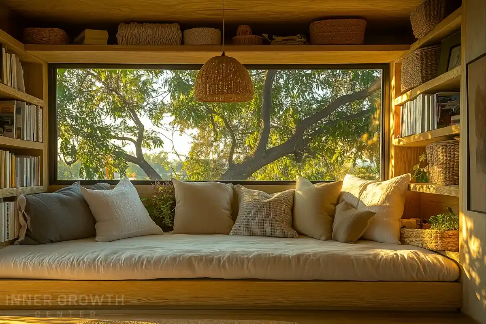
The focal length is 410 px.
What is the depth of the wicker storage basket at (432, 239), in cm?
275.0
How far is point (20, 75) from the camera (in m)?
3.359
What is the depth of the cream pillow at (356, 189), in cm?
342.0
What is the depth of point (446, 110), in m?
2.820
